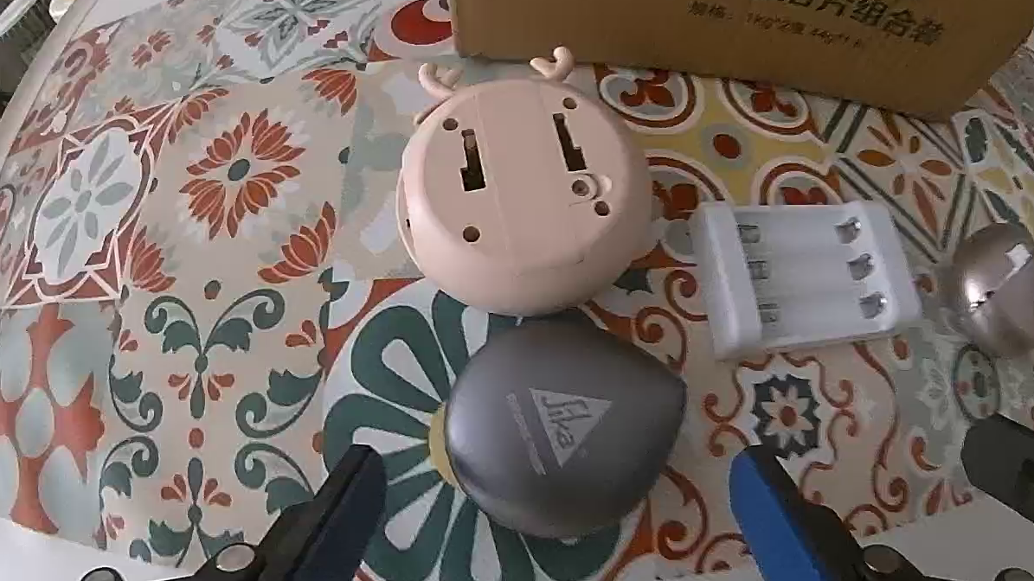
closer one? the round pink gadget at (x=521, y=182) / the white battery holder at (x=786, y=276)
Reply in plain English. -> The round pink gadget is in front.
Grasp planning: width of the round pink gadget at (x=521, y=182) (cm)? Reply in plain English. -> Somewhere near 7 cm.
